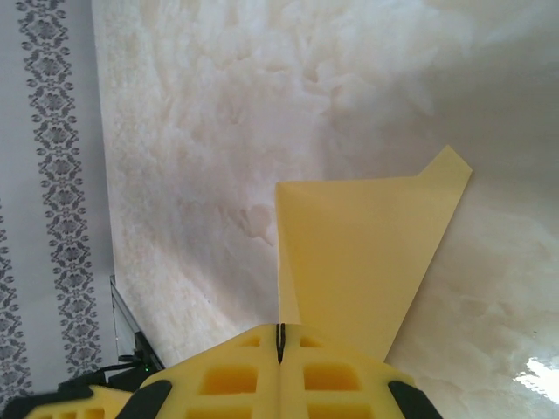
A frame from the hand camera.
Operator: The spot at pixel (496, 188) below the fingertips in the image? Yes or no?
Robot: No.
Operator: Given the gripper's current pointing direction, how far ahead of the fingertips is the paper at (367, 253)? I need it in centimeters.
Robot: 5.7 centimetres.
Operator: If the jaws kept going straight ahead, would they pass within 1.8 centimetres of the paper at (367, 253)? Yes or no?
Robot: No.
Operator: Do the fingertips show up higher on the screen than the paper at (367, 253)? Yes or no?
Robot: No.
